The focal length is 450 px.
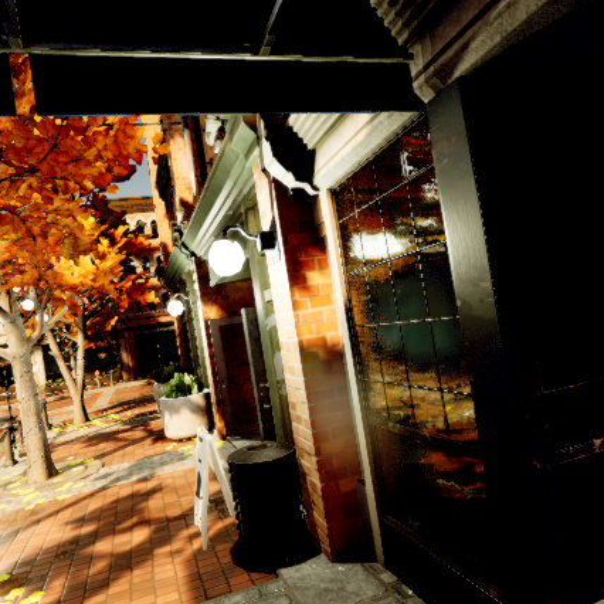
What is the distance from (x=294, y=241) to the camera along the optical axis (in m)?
3.81

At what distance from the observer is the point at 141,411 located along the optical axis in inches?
537

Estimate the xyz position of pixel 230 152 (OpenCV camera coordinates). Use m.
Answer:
(-0.73, -1.50, 4.55)

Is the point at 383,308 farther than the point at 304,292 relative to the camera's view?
No

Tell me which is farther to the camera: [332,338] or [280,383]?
[280,383]

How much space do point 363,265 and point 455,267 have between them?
1.03 m

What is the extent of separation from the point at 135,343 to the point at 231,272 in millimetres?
27926

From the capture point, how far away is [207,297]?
27.8 ft

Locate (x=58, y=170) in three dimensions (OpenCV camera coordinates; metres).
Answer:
(-1.51, -0.81, 2.74)

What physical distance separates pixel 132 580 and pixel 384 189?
12.6 feet

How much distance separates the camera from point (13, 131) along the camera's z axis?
97.8 inches

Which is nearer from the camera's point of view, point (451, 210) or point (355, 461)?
point (451, 210)

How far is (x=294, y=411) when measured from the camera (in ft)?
13.3

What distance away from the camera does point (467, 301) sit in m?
2.31

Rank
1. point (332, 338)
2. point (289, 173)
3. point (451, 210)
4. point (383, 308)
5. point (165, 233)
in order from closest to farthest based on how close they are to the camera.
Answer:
1. point (451, 210)
2. point (383, 308)
3. point (289, 173)
4. point (332, 338)
5. point (165, 233)

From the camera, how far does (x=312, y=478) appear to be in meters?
3.83

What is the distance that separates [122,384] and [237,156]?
910 inches

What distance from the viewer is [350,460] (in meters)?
3.80

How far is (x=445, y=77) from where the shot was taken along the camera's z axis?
222 centimetres

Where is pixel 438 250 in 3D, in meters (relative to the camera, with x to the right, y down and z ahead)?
(0.74, -0.28, 2.55)

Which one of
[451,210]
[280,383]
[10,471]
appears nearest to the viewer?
[451,210]

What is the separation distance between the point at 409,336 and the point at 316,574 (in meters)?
2.10

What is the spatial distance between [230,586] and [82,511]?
3.16m
